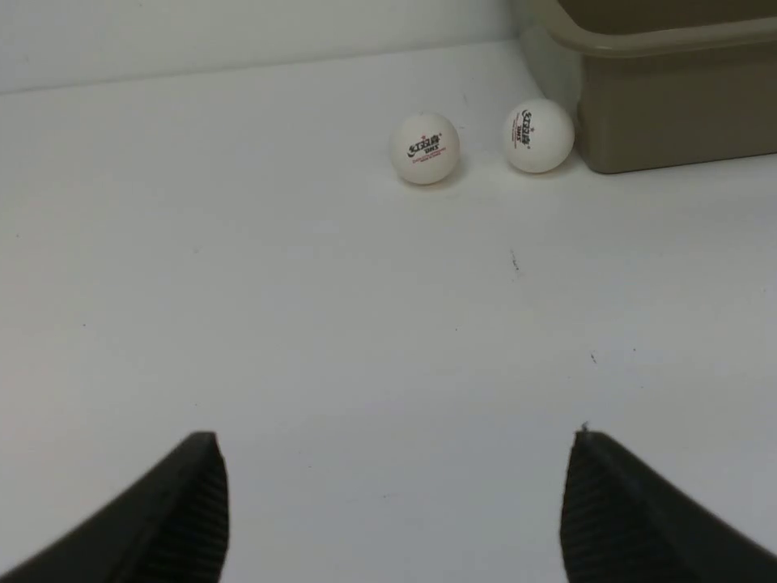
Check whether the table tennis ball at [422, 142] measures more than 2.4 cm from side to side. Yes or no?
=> Yes
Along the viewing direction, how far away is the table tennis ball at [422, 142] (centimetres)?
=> 41.2 cm from the camera.
